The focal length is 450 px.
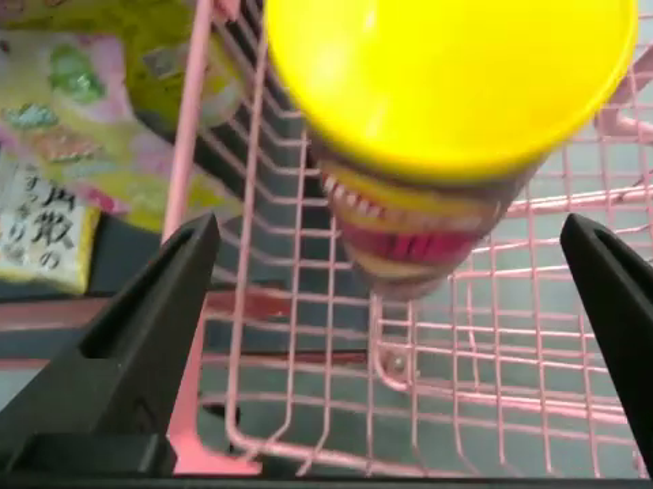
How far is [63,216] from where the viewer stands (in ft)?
1.483

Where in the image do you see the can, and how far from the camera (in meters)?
(444, 122), 0.075 meters

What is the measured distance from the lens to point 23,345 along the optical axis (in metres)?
0.958

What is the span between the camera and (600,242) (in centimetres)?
10.0

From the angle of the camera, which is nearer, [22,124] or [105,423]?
[105,423]

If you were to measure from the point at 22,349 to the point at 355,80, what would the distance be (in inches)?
43.81

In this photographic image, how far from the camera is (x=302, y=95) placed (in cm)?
7.9

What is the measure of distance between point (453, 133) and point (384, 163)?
0.013 metres

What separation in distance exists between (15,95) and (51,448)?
31.5 cm

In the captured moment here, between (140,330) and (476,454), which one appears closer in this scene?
(140,330)

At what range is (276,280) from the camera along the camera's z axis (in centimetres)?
40.4

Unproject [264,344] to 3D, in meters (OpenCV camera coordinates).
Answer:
(-0.108, 0.178, 0.802)

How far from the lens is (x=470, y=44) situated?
2.96 inches

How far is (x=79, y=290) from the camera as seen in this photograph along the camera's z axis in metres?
0.449

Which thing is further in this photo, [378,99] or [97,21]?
[97,21]

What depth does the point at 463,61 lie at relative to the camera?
0.247ft

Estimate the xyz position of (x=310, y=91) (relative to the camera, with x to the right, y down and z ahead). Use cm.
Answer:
(-0.3, -2.7, 7.8)

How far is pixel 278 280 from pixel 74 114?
7.85 inches
